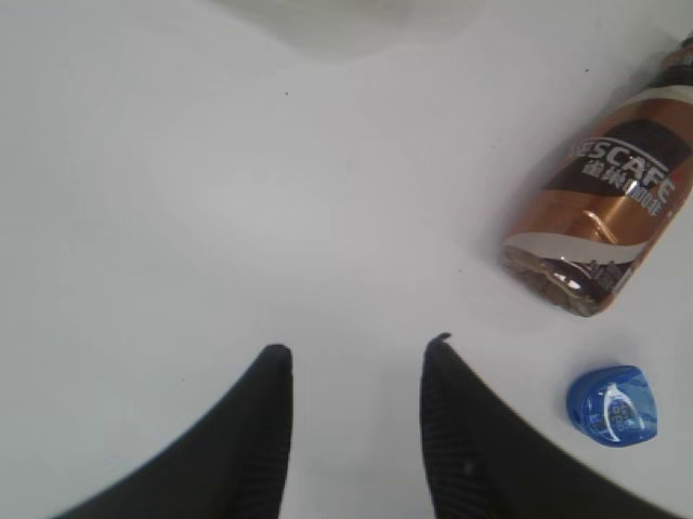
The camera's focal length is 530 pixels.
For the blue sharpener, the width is 4.3 centimeters.
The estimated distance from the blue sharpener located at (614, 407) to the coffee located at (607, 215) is 10.2 centimeters.
